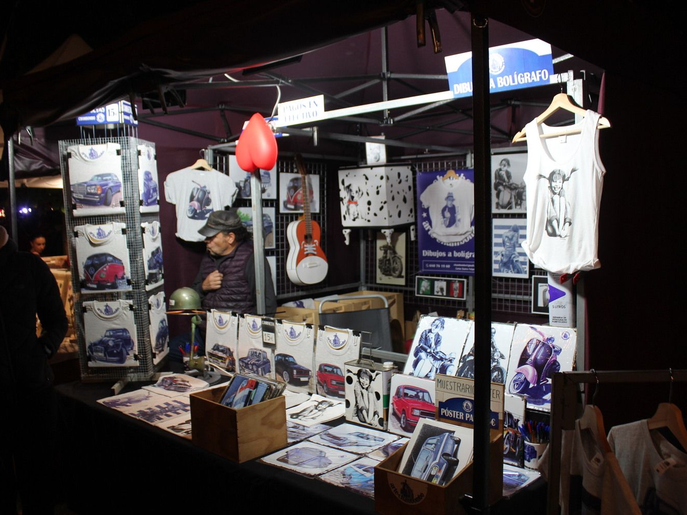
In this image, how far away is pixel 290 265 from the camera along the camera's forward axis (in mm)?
5322

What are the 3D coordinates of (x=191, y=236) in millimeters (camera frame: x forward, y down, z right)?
(5089, -198, -1441)

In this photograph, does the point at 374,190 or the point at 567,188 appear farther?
the point at 374,190

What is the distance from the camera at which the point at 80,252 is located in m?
3.74

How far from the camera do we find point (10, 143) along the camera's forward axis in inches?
126

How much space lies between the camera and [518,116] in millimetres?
5580

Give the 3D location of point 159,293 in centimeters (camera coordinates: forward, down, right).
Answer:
(409, 27, -140)

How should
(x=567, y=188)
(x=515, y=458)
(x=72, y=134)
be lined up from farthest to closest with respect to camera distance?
(x=72, y=134), (x=567, y=188), (x=515, y=458)

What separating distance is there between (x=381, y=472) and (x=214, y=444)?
88 centimetres

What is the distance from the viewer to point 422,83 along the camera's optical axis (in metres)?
5.13

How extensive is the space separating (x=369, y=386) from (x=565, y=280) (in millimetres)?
1105

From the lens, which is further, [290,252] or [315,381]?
[290,252]

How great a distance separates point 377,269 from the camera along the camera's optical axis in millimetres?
6391

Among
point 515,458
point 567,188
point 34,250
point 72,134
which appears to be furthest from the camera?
point 34,250

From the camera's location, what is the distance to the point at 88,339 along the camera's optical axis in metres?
3.82

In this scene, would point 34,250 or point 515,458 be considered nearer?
point 515,458

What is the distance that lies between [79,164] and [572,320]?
3.27 metres

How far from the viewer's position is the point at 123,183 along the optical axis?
3.70 metres

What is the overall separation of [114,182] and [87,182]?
18 cm

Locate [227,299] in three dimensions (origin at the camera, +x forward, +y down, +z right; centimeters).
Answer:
(459, 36, -99)

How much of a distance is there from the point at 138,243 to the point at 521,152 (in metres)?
3.46

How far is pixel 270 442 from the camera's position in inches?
91.0

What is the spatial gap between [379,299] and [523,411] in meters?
3.38
